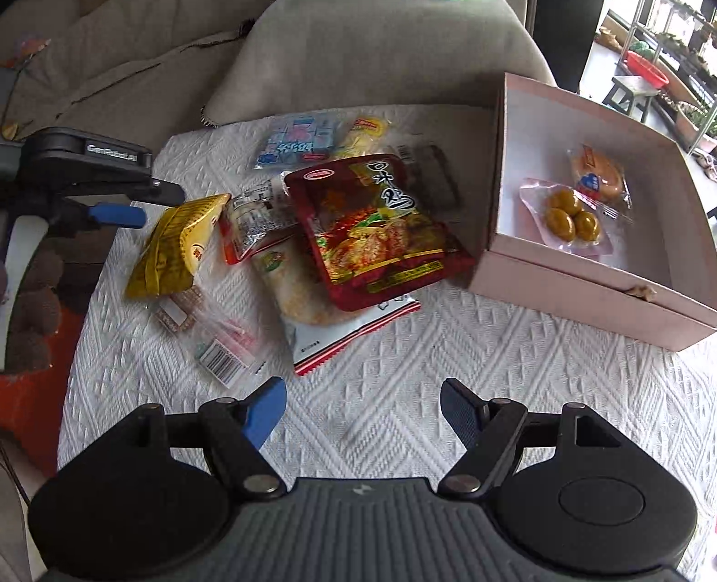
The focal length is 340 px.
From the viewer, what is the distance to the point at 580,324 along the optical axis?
8.21 inches

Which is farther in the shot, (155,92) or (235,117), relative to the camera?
(155,92)

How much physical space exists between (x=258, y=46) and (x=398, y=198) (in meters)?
0.210

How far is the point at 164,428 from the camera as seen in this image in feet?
0.225

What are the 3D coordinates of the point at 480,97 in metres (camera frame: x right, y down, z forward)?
(0.120, -0.194, 0.284)

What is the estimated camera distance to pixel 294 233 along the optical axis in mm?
244

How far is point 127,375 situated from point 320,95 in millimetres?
320

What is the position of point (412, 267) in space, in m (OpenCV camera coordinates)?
(0.035, -0.015, 0.219)

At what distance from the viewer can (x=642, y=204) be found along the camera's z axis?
0.810ft

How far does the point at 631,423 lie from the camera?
6.75 inches

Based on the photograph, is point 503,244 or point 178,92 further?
point 178,92

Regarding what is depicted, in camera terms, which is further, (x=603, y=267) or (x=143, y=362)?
(x=143, y=362)

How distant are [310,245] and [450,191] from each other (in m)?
0.120

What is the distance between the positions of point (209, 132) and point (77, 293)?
946mm

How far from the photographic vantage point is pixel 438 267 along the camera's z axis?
22.0cm

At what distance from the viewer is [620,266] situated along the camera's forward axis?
22.2cm

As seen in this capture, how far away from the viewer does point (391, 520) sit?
4.3cm

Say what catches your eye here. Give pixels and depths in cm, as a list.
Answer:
- woven white cloth [448, 360]: 20.9 cm
- round cake [596, 169]: 24.0 cm
